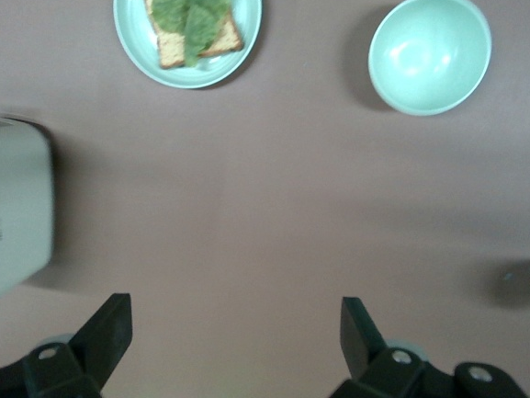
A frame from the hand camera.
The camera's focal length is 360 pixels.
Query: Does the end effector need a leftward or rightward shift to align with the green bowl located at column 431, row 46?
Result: Right.
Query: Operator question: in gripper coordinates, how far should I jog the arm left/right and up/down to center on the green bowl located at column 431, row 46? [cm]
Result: Right 22.8 centimetres; up 20.8 centimetres.
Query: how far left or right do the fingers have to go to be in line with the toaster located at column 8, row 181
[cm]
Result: Left 32.2 centimetres.
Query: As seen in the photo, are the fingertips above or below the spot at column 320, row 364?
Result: Above.
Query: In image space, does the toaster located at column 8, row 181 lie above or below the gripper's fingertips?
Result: Above.
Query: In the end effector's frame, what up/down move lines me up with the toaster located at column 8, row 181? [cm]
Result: Up 3.5 centimetres.
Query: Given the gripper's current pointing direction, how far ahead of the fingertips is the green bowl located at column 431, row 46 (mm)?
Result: 304 millimetres.
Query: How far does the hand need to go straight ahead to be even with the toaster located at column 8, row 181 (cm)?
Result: 30.6 centimetres.
